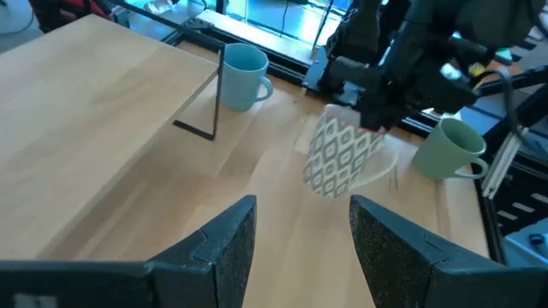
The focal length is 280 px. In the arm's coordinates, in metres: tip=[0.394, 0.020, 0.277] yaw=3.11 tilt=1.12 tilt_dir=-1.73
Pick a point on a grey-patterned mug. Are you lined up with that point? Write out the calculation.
Grey-patterned mug: pixel (339, 180)
Where the gripper would land if it went straight down: below the image
Offset right in the image ≈ 0.119 m
Offset up in the image ≈ 0.168 m
Image right, in the arm's axes = (cos(yaw), sin(yaw)) = (cos(3.11), sin(3.11)) = (-1.000, 0.032)
Image up, in the arm's axes = (-sin(yaw), cos(yaw)) = (-0.032, -1.000)
Move = offset right * image right + offset up * image up = 0.119 * (-1.000, 0.032) + 0.168 * (-0.032, -1.000) = (-0.124, -0.164) m
Target = tip + move = (0.394, 0.020) + (-0.124, -0.164) = (0.270, -0.144) m
Distance to move = sqrt((-0.124)^2 + (-0.164)^2) = 0.206 m
Lined up (within 0.02 m)? 0.206 >= 0.02, so no
